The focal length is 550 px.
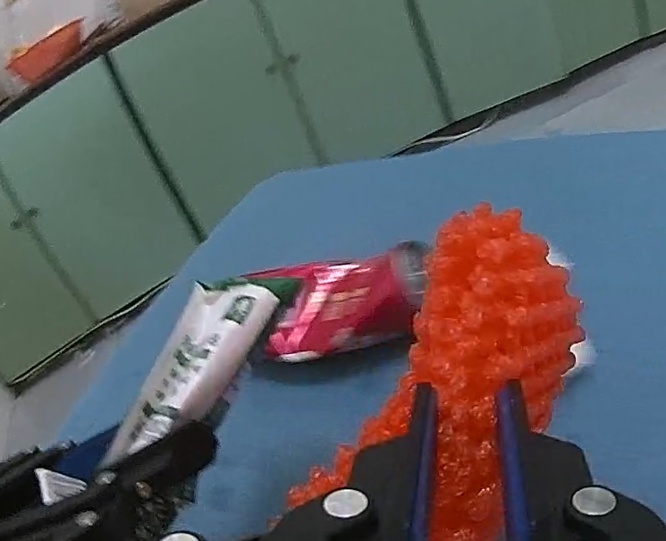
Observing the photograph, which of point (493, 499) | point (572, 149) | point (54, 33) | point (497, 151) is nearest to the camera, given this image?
point (493, 499)

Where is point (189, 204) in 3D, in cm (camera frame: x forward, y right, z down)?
(157.0, -42.9, -18.7)

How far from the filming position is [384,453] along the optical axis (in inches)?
3.83

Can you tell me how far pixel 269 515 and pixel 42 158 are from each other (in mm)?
1425

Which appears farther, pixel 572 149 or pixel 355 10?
pixel 355 10

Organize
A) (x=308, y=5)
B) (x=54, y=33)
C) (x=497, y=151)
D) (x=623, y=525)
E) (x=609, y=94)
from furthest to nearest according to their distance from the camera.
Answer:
(x=609, y=94) > (x=308, y=5) > (x=54, y=33) > (x=497, y=151) > (x=623, y=525)

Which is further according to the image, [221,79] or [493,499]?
[221,79]

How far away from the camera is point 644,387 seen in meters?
0.225

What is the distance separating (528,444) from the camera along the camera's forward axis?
0.093 metres

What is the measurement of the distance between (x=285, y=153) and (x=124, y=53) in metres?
0.562

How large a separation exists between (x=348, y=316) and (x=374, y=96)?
1377 mm

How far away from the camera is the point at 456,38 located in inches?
61.37

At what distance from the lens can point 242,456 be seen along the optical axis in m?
0.316

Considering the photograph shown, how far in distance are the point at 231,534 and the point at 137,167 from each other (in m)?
1.371

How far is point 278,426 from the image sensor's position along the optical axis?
12.69 inches

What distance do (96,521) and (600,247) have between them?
1.022ft

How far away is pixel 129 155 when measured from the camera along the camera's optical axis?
4.766ft

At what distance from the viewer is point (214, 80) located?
4.705 ft

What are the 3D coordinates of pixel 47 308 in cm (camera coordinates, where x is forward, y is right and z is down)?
(156.6, -91.4, 11.9)

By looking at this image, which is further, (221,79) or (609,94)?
(609,94)

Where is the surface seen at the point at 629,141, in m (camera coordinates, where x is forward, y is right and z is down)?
(0.396, 0.241, -0.108)

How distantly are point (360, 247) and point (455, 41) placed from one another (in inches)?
53.70

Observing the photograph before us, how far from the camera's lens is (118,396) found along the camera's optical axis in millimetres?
418
